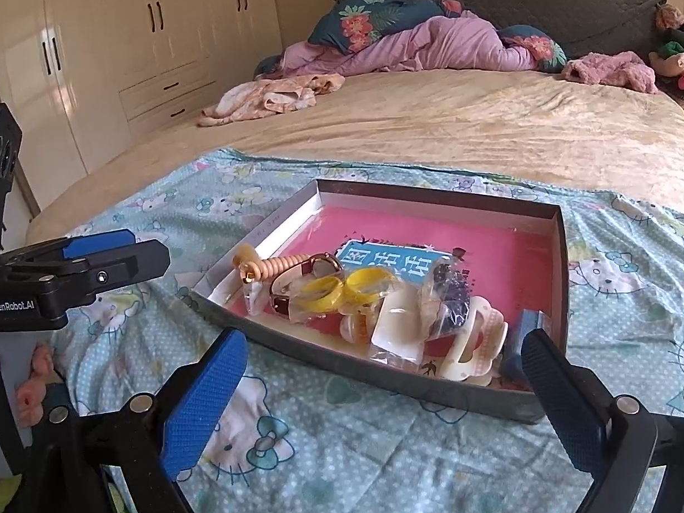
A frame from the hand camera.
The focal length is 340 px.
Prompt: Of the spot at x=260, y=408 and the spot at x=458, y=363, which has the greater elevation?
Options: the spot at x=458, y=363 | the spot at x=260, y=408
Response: the spot at x=458, y=363

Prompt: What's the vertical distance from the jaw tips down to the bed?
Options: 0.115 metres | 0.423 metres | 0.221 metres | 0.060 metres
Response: 0.115 metres

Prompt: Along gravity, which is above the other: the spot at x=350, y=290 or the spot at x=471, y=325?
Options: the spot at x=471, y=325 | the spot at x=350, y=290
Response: the spot at x=350, y=290

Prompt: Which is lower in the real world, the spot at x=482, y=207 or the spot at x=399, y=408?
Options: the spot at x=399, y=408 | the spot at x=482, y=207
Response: the spot at x=399, y=408

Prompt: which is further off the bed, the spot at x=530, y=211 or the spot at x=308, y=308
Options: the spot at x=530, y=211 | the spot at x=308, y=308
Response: the spot at x=308, y=308

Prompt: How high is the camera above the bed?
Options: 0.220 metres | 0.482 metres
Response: 0.220 metres

